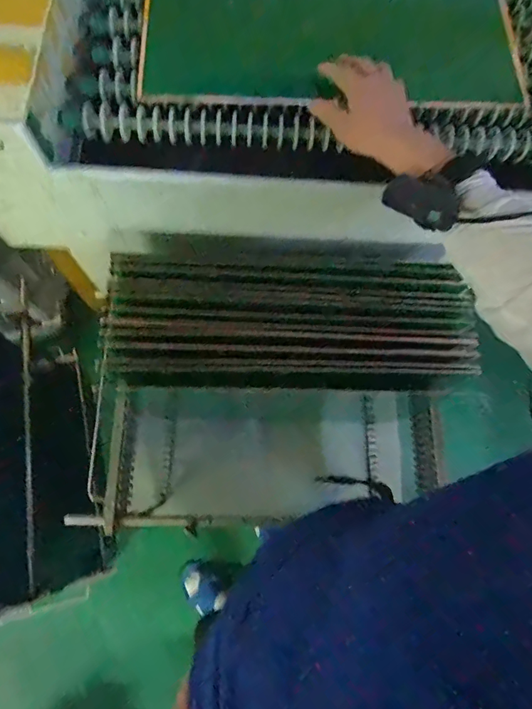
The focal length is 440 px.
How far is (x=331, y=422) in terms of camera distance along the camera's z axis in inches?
38.13

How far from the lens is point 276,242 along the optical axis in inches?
24.08

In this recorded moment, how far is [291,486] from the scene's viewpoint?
952mm

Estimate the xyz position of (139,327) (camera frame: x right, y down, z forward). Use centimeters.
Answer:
(-17.1, -3.7, 58.9)

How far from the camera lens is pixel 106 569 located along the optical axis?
118.2 centimetres

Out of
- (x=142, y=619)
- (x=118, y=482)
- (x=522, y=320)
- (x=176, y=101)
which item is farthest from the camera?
(x=142, y=619)

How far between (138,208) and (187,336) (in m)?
0.191

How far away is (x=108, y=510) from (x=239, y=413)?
341 millimetres

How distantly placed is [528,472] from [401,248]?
15.65 inches

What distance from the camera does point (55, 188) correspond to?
55.3cm

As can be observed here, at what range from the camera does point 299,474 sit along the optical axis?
0.952 meters

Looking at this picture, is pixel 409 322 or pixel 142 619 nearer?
pixel 409 322

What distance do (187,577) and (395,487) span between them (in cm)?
77.8

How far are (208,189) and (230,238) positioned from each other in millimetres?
77

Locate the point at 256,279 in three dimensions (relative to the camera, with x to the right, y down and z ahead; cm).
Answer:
(-1.3, -10.6, 61.7)

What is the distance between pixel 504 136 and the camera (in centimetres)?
60.5

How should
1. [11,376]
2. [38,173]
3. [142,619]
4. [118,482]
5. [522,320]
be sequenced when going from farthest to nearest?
[142,619], [11,376], [118,482], [38,173], [522,320]

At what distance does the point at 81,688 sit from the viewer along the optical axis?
4.234 ft

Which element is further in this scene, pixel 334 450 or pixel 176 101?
pixel 334 450

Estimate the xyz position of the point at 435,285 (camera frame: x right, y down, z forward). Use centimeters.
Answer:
(23.6, -9.6, 61.4)

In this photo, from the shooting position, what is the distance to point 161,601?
139.9 centimetres

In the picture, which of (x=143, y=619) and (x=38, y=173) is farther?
(x=143, y=619)

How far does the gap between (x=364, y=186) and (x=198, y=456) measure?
64.9cm
